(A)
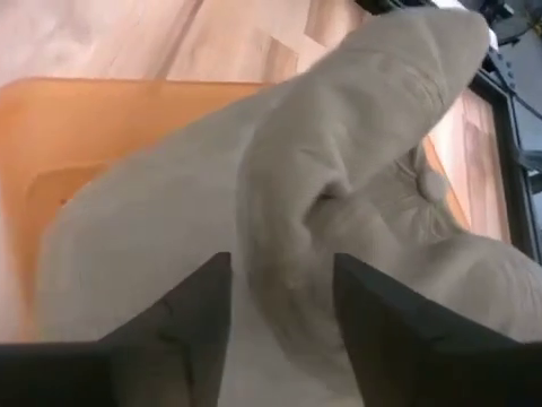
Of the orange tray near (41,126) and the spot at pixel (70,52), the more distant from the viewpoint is the spot at pixel (70,52).
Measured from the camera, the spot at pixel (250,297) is 115mm away.
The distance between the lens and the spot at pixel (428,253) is 123mm.
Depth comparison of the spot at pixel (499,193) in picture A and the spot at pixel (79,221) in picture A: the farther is the spot at pixel (499,193) in picture A.
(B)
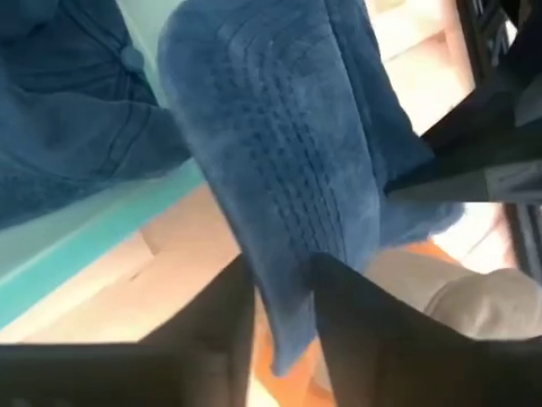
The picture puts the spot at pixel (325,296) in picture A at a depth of 109mm.
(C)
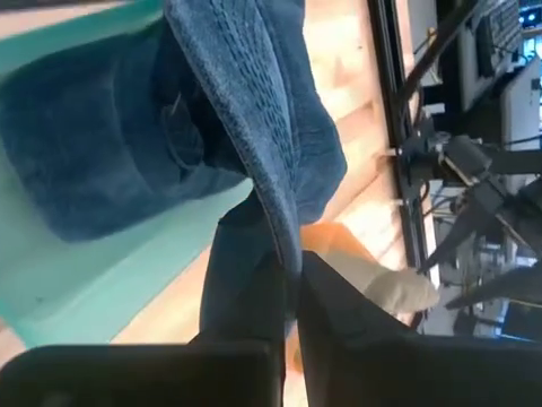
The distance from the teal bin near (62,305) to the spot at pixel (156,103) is 169mm.
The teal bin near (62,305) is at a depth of 271mm.
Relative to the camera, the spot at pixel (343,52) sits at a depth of 573mm.
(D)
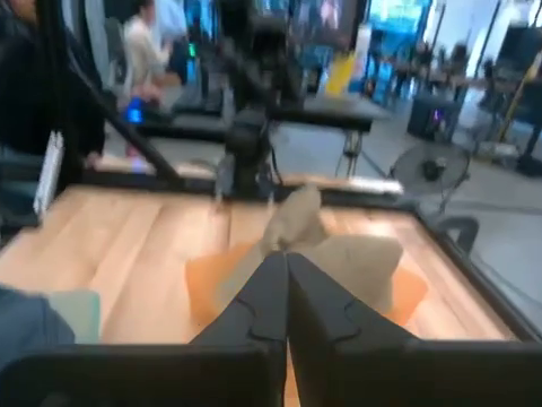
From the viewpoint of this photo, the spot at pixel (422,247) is 682mm away.
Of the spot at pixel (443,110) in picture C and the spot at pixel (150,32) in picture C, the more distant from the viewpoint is the spot at pixel (443,110) in picture C.
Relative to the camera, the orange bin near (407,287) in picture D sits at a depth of 452mm.
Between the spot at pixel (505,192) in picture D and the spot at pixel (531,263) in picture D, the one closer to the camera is the spot at pixel (531,263) in picture D.
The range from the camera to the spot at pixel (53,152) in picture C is 242mm.
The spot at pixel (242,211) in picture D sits 710mm from the camera.
